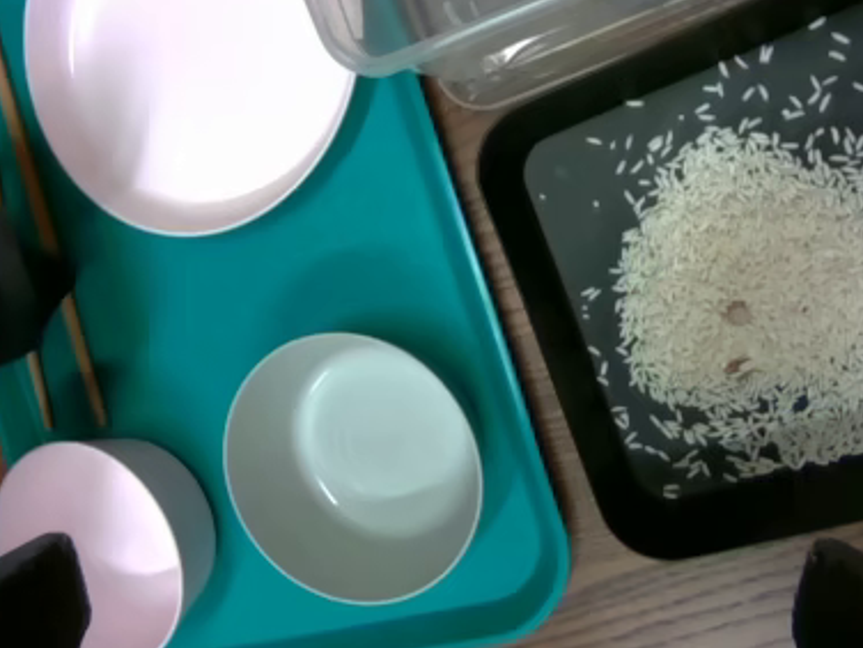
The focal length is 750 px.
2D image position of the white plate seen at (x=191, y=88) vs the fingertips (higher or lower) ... higher
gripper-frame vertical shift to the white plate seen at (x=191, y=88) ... 1.6 cm up
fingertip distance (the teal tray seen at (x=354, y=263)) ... 27.0 cm
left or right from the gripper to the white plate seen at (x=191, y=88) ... left
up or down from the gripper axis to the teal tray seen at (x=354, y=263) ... down
